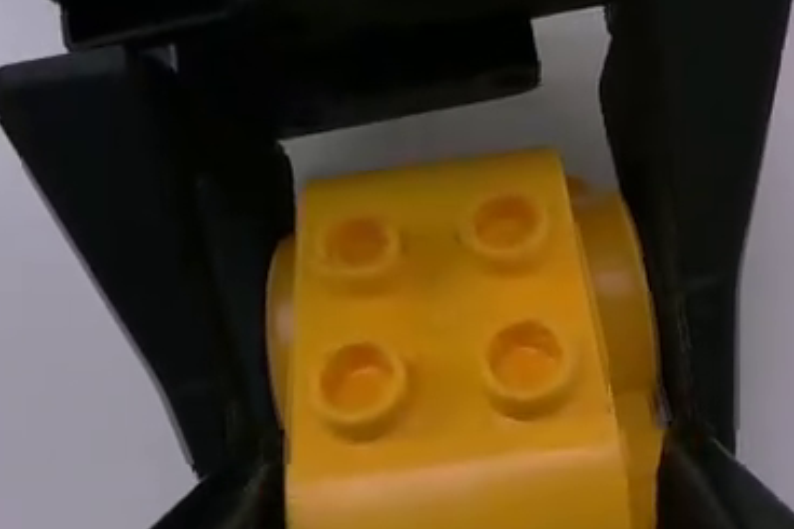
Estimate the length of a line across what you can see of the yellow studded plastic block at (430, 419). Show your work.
True span ~ 4.4 cm
Endpoints: (287, 427), (651, 407)
Apparent span = sqrt((651 - 287)**2 + (427 - 407)**2) = 365 px
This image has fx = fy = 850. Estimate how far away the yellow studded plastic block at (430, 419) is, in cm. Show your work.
Depth = focal length * true span / apparent span = 850 * 4.4 / 365 = 10.2 cm
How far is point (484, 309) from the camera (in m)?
0.10
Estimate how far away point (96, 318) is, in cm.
16.7
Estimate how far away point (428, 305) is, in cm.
10.3
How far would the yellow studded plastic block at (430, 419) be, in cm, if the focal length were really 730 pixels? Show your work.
Depth = focal length * true span / apparent span = 730 * 4.4 / 365 = 8.8 cm
